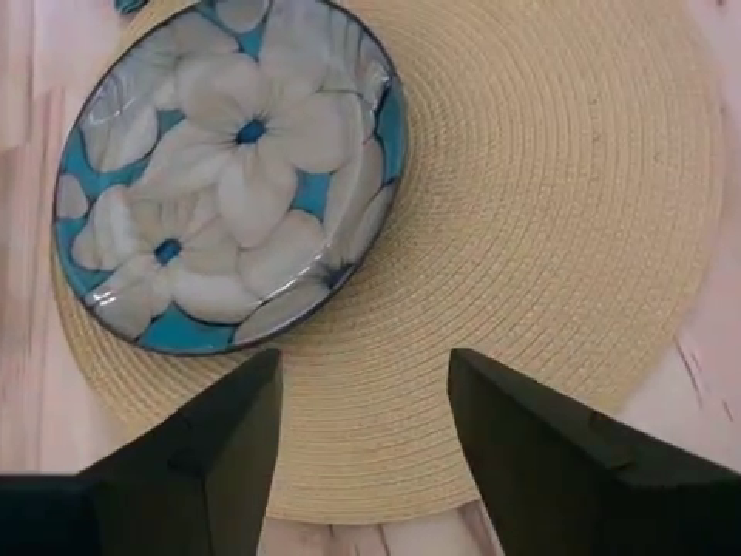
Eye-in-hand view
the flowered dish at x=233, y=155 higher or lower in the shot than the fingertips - Higher.
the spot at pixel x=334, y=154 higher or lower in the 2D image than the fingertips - Higher.
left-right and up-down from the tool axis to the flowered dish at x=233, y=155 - Left: 0.058 m, up: 0.023 m.
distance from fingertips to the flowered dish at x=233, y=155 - 0.207 m.
